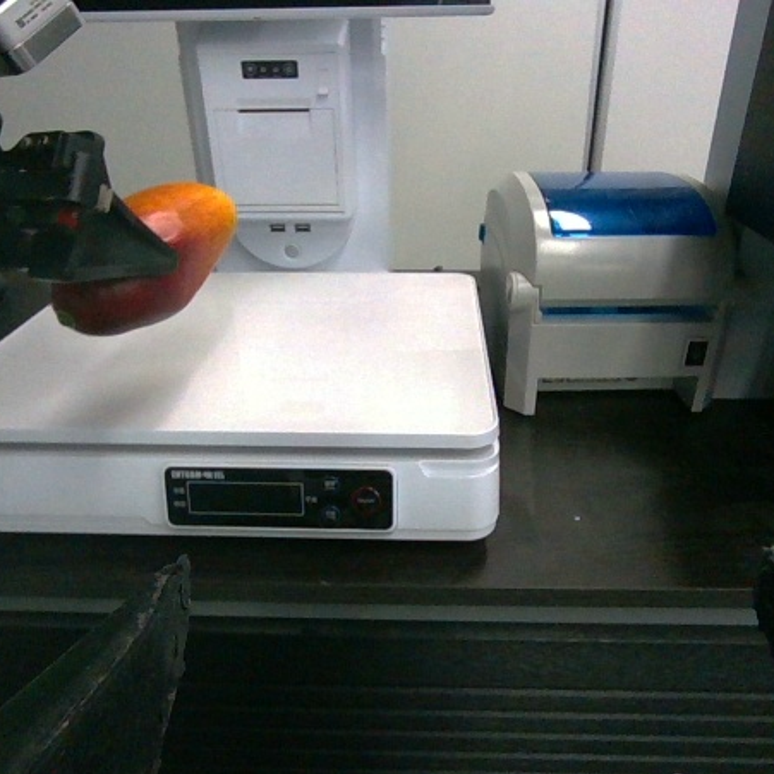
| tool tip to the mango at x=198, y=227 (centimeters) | 30.4 |
